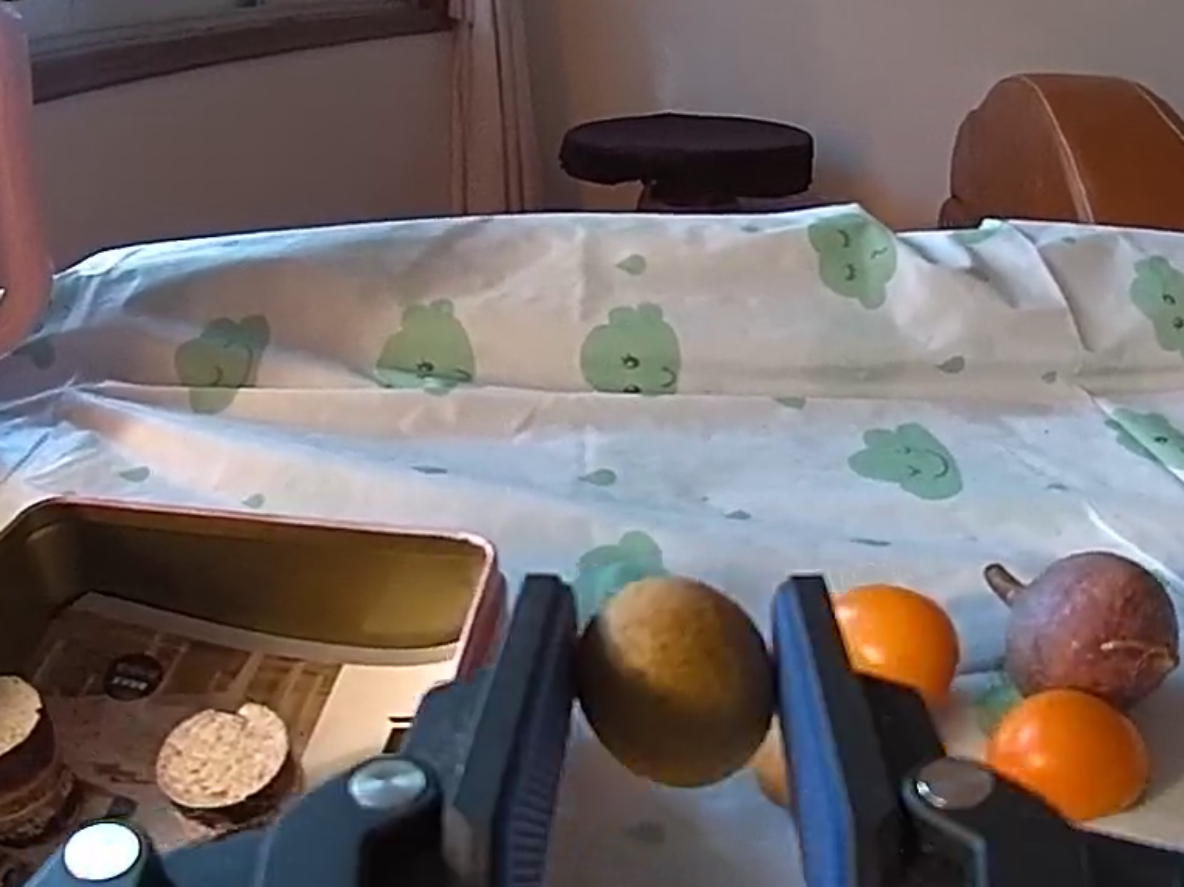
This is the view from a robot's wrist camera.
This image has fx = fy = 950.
Operator: Is a leftward move in the image the correct choice for getting from the brownish-yellow round fruit at pixel 677,681 to the purple passion fruit at pixel 1091,627?
a: no b: yes
Robot: a: no
Operator: After rotating the image 360 degrees, is the brownish-yellow round fruit at pixel 677,681 on the right or left of the purple passion fruit at pixel 1091,627?
a: right b: left
Robot: b: left
Operator: If you ran np.flipud on the photo, which side would the open metal tin at pixel 266,546 appear on, left or right?
a: right b: left
Robot: b: left
